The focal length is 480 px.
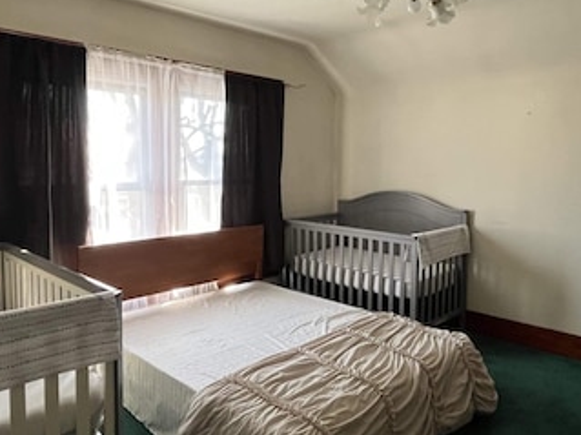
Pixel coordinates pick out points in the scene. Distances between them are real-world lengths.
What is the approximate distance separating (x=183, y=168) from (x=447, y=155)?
2.00 metres

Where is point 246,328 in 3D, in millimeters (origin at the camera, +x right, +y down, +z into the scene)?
(-212, 600, 2712)

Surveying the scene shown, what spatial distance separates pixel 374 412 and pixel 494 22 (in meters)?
2.51

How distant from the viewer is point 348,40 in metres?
3.79

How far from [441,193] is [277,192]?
1.34 meters

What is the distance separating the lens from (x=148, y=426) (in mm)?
2448

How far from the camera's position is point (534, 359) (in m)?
3.10

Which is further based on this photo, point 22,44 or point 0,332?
point 22,44

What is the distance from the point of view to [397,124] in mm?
3963

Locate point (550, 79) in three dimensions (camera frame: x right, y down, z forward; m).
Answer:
(1.80, -0.95, 3.01)

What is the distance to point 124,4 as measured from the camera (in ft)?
10.1

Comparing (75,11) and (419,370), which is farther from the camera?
(75,11)

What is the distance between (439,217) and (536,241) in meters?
0.76

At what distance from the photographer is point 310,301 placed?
314 cm

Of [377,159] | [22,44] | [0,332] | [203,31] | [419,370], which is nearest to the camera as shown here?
[0,332]

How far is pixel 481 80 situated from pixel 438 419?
2.43m

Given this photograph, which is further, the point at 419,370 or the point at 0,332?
the point at 419,370

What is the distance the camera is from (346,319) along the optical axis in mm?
2684

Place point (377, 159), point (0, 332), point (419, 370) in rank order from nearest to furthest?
1. point (0, 332)
2. point (419, 370)
3. point (377, 159)

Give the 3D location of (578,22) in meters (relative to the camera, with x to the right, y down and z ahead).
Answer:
(1.76, -1.19, 2.64)

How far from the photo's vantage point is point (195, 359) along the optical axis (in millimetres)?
2350

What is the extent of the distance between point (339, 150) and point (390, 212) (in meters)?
0.83

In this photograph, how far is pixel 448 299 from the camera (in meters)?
3.51
